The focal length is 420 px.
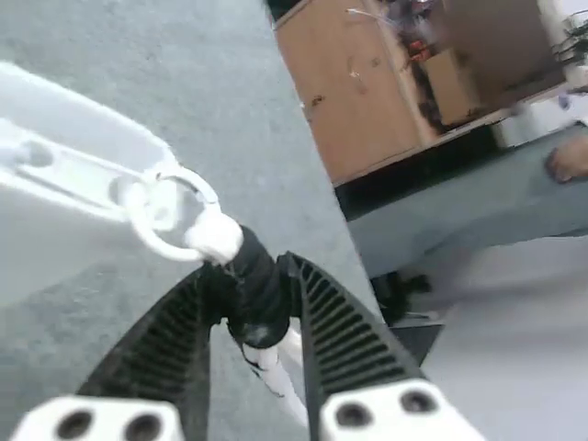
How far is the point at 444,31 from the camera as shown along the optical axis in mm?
1254

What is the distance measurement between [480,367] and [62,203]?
113.7cm

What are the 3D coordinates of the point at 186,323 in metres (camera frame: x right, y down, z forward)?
(-0.024, 0.025, 0.099)

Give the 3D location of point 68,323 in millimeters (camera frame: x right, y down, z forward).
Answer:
(-138, 67, 264)

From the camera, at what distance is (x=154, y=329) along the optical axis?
95 millimetres

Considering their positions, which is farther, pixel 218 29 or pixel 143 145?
pixel 218 29

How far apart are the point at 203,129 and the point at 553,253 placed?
1.39 m

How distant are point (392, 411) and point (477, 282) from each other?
1536 millimetres

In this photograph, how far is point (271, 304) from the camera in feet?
0.37

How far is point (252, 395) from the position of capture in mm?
345

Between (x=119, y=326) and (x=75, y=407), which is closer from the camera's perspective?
(x=75, y=407)

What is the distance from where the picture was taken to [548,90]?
3.503ft

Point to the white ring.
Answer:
[170,216]

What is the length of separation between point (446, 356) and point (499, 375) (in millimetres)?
170

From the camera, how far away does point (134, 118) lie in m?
0.34

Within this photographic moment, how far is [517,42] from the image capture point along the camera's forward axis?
1157mm

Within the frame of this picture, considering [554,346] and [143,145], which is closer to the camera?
[143,145]

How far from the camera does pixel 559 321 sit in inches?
42.55
